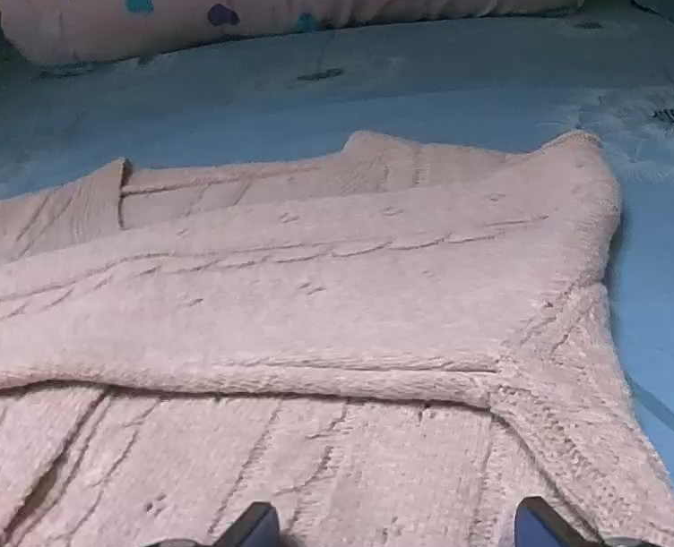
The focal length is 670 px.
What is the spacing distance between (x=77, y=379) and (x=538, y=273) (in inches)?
6.79

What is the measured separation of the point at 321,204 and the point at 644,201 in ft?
0.523

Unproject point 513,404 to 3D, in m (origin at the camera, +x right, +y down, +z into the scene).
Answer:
(0.049, 0.036, 0.177)

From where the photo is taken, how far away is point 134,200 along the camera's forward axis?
411 millimetres

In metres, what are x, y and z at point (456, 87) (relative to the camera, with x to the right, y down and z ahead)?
(0.100, -0.163, 0.554)

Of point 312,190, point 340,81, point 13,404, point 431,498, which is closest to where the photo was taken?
point 431,498

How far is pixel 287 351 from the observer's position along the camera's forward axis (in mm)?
225

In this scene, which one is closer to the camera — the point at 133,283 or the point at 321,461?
the point at 321,461

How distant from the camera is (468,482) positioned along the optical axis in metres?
0.171

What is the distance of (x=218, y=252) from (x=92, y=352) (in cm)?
8.3

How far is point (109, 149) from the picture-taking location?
1.780ft

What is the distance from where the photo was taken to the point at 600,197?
270 mm

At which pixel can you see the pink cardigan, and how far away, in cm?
(203,341), 24.1 cm

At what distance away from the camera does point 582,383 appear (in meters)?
0.173

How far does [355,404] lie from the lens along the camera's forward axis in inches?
8.36

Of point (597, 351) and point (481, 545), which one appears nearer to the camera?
point (481, 545)

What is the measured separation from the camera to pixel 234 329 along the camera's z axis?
24.4 centimetres

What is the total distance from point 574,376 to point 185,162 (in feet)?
1.163
